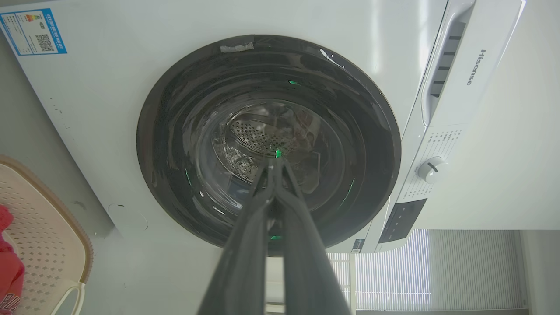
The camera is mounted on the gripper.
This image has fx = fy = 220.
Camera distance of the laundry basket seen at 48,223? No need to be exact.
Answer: Maybe 34 cm.
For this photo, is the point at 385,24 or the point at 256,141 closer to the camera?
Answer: The point at 385,24 is closer to the camera.
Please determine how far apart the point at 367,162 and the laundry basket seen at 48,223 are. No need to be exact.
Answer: About 57 cm apart.
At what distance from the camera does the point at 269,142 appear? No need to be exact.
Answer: 46 cm or so.
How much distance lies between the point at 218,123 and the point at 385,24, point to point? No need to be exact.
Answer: approx 32 cm
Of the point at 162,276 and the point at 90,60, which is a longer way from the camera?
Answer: It would be the point at 162,276.
